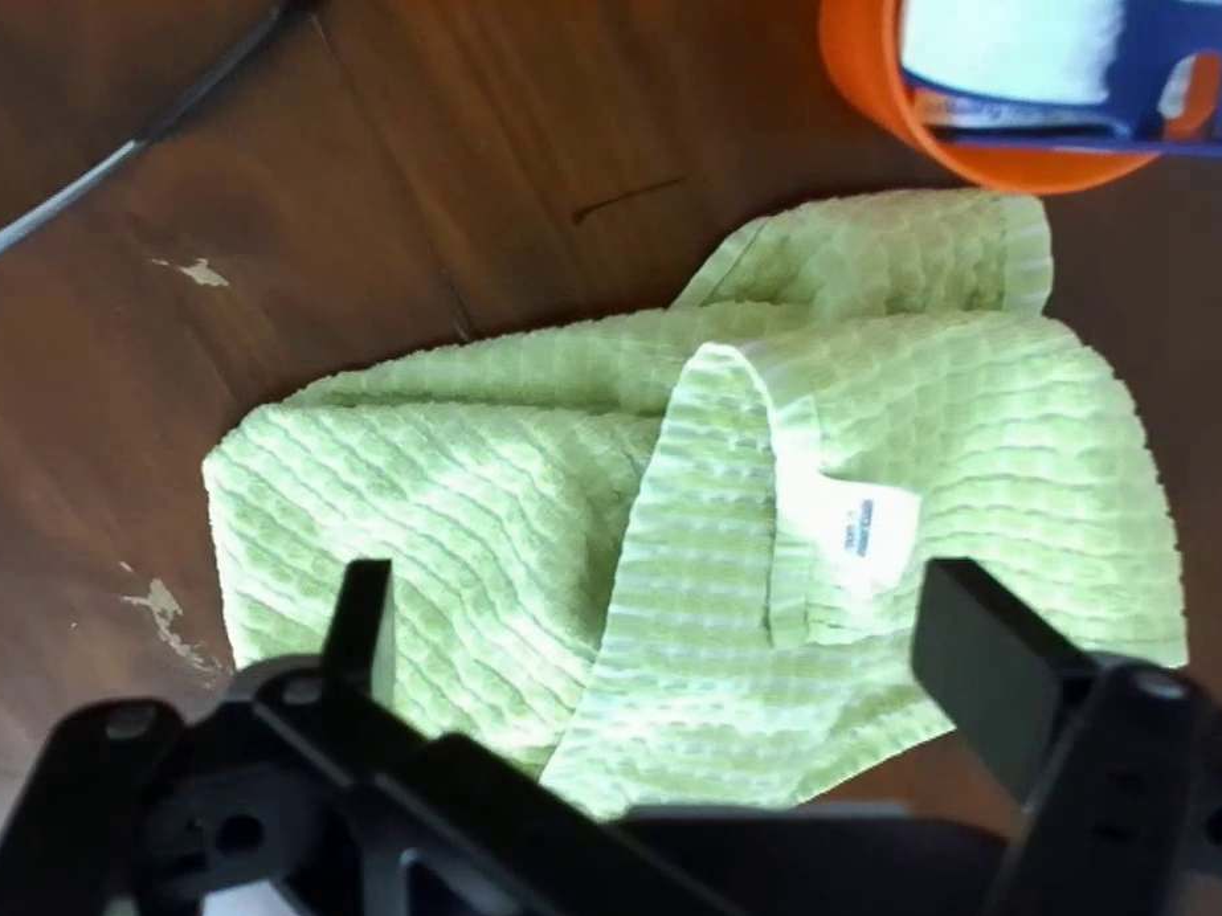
Toward the towel near 661,487, the orange cup near 1049,174 must move in the image in this vertical direction: down.
The side of the image the towel near 661,487 must move toward to reach the orange cup near 1049,174 is the right.
In order to be centred horizontally, the white tag near 855,518 would have to be shifted to the left.
the on-screen vertical direction for getting the white tag near 855,518 to the orange cup near 1049,174 is up
